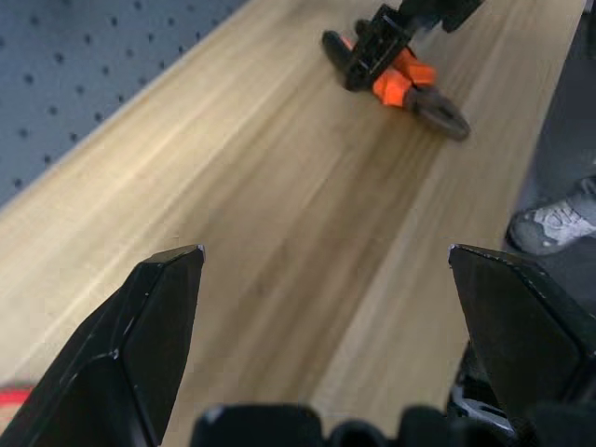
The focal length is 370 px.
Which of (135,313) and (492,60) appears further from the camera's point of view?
(492,60)

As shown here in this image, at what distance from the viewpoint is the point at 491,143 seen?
0.813ft

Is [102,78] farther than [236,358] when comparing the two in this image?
Yes

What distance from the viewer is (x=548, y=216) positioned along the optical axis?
86.9 cm

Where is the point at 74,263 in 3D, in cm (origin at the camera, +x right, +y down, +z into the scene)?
(-13.0, 2.2, 21.1)

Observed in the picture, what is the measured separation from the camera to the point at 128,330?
63 millimetres

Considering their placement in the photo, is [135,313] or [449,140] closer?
[135,313]

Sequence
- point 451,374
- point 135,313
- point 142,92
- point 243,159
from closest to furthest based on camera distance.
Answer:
point 135,313
point 451,374
point 243,159
point 142,92

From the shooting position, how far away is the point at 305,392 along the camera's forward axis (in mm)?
175

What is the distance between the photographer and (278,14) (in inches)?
13.15

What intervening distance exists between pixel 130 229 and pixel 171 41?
164 millimetres

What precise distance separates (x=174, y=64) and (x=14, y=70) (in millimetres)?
120

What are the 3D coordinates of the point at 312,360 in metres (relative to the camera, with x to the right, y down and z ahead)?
(0.007, 0.068, 0.183)

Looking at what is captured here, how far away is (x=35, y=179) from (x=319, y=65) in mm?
224

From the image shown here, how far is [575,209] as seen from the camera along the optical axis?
0.828 meters

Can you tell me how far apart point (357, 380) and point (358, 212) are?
95 mm

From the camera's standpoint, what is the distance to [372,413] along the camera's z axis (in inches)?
6.64

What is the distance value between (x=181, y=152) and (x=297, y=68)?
0.118m

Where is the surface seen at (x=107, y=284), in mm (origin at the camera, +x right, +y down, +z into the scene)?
(-107, 33, 204)

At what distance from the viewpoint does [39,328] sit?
19.5cm

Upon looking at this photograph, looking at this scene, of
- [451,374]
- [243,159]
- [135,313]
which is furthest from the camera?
[243,159]

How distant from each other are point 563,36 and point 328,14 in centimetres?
20.4

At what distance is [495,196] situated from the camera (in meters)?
0.226
